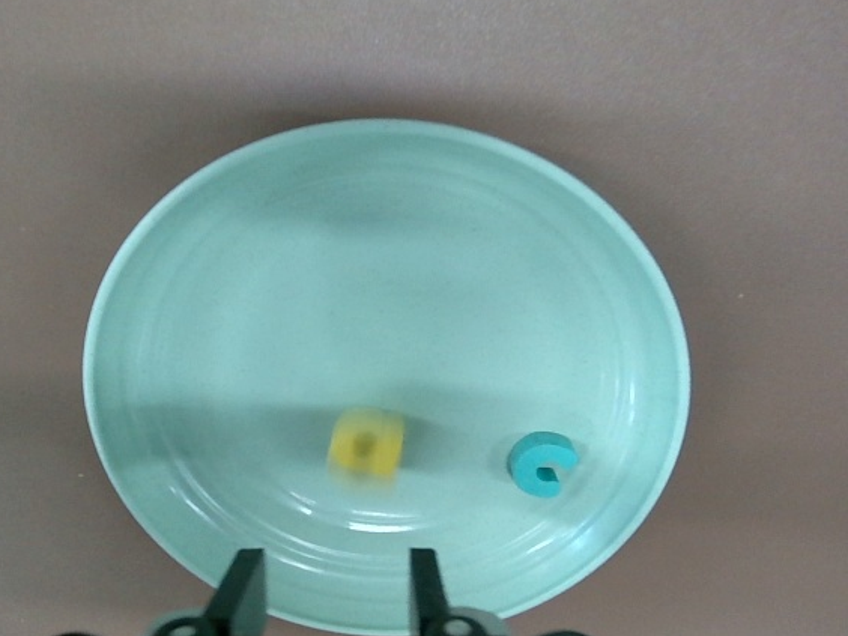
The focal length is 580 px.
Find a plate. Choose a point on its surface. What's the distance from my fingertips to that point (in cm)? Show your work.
Where the fingertips would meet: at (334, 580), depth: about 16.4 cm
Plate: at (415, 269), depth: about 19.0 cm
Ahead = object depth - fingertip depth = 19.0 - 16.4 = 2.6 cm
Right of the fingertips: about 2.5 cm
Down from the fingertips: about -9.2 cm
Straight-line distance = sqrt(ahead^2 + right^2 + down^2) = sqrt(2.6^2 + 2.5^2 + (-9.2)^2) = 9.9 cm
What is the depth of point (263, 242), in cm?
18.6
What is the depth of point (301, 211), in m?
0.180
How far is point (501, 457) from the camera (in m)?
0.223
